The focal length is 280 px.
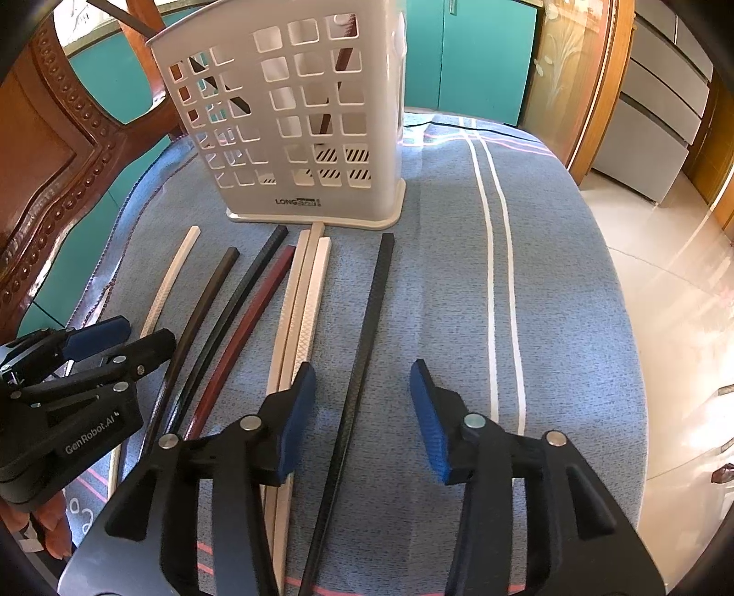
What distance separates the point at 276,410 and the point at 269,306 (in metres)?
0.085

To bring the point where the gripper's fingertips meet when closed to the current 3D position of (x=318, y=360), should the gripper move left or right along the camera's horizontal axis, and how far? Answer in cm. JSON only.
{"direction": "left", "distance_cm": 2.3}

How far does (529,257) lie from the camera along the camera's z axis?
0.513 ft

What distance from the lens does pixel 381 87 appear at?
4.16 inches

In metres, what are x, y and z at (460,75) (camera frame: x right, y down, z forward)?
(0.490, -1.111, 1.020)

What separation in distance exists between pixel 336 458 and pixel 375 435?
0.067ft

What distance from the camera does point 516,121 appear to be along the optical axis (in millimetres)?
1146

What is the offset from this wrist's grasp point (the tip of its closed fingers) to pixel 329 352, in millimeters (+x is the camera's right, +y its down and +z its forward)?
(-18, -9, 12)

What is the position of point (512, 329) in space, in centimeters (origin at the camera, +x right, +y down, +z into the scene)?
(8.1, 1.7, 13.7)

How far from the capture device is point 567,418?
0.338 ft

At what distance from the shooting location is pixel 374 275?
0.160 meters

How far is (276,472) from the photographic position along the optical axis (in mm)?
62

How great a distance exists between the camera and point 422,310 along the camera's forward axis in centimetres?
14.8

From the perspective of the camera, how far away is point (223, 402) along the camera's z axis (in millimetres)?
129

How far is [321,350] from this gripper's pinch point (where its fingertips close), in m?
0.027

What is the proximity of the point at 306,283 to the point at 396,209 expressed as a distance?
8.2 cm

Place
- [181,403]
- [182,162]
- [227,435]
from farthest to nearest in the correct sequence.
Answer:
1. [182,162]
2. [181,403]
3. [227,435]

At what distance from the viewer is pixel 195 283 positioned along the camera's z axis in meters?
0.173

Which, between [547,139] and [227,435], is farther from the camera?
[547,139]

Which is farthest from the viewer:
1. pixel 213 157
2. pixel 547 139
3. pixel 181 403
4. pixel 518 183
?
pixel 547 139

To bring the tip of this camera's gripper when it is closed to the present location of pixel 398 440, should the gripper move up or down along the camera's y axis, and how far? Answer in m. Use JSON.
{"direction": "down", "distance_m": 0.027}

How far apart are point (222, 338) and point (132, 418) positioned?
0.242 feet

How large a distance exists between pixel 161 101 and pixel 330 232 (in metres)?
0.255

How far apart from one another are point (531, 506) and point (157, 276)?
0.253 meters

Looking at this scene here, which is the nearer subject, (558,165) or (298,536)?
(298,536)

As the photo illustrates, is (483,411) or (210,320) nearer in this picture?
(483,411)

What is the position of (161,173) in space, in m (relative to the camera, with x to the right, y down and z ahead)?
(-0.221, -0.137, 0.229)
